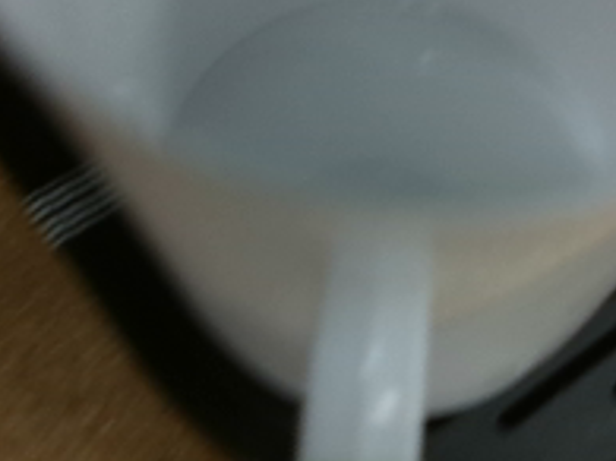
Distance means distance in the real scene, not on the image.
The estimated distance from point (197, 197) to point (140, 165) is 0.004 meters.
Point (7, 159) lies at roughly 0.155 meters from the camera.
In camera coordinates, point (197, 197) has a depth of 0.069 meters.
